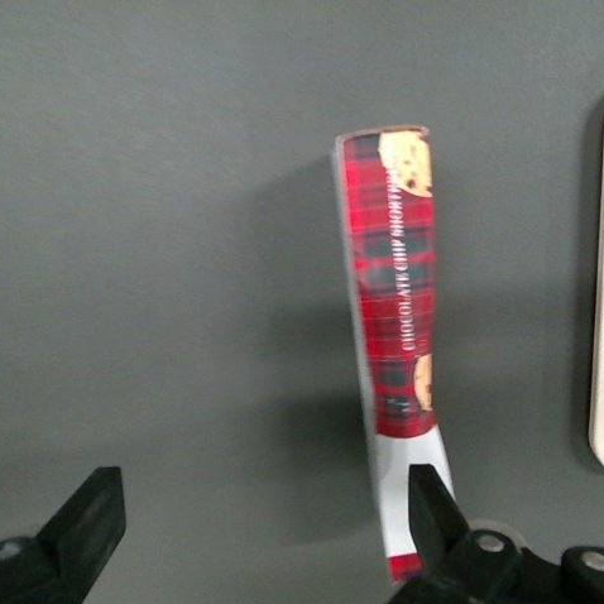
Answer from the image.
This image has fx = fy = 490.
If a hook dragged the box seen at (399, 317) horizontally until it lined up with the picture's centre, would it move right or left? Answer: Left.
Would it be wrong to say the part of the box seen at (399, 317) is in the right half of the picture? Answer: No.
